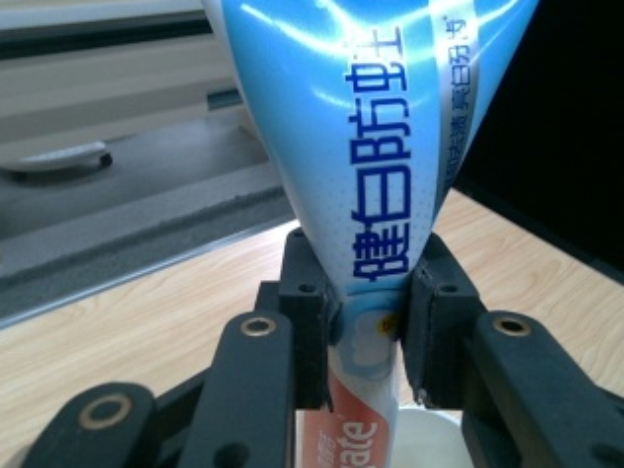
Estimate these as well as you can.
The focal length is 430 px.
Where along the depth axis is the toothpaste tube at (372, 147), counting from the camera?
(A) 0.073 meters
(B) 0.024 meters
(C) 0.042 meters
A
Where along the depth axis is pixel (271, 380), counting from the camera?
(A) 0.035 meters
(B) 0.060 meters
B
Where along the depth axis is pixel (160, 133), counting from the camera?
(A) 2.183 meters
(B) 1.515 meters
A
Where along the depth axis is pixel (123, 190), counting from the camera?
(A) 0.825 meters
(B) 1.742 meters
B
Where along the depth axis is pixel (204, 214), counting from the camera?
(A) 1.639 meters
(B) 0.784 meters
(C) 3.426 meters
A
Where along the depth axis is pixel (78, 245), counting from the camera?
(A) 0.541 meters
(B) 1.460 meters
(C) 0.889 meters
B
